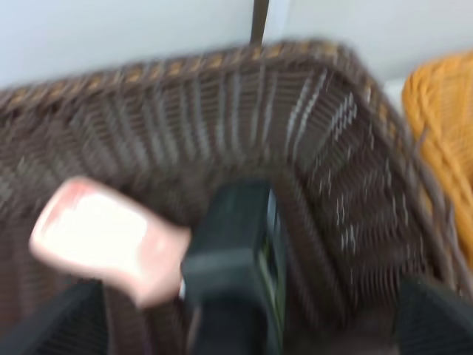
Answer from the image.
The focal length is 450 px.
Operator: Does the tube located at (104, 245) appear on the right-hand side relative to the gripper? True or false?
Robot: false
Operator: How far must the end effector move forward until its tips are level with the tube located at (104, 245)? Give it in centimetres.
Robot: 14.9
